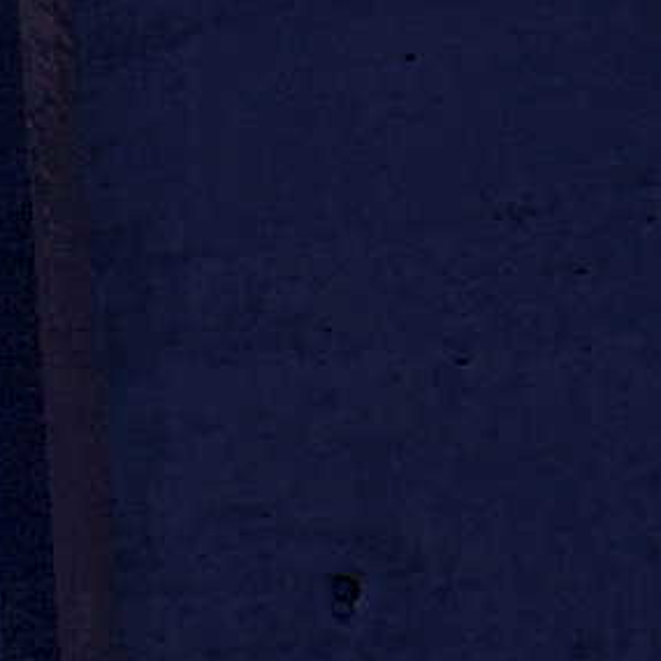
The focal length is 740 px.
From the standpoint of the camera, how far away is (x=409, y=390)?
3.57ft

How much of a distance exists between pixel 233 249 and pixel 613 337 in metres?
0.54

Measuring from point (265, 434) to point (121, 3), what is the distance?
0.74m

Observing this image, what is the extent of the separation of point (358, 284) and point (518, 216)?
24 centimetres

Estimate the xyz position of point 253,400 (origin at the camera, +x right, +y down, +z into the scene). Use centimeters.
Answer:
(-12, 10, 112)

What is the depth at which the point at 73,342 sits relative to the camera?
1094mm

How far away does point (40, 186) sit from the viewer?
3.38 feet

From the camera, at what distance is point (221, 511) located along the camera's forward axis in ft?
3.72

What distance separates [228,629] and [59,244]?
604 millimetres

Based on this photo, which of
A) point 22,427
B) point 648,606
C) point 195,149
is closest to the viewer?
point 22,427

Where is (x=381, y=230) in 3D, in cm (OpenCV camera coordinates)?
(7, -15, 109)

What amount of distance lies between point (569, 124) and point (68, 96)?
772mm

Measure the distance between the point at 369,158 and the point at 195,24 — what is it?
367 millimetres

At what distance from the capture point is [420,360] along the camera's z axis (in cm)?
108

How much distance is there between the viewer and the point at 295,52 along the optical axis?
1.10m

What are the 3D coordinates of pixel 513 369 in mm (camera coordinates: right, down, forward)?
(241, 43, 1066)

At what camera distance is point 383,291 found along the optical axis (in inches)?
42.9

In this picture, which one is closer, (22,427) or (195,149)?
(22,427)

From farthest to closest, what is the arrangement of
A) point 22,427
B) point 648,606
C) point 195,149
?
1. point 195,149
2. point 648,606
3. point 22,427

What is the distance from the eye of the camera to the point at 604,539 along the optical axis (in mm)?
1054

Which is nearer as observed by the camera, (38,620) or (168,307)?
(38,620)

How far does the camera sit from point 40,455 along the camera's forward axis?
3.27 feet

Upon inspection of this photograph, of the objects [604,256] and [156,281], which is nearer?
[604,256]
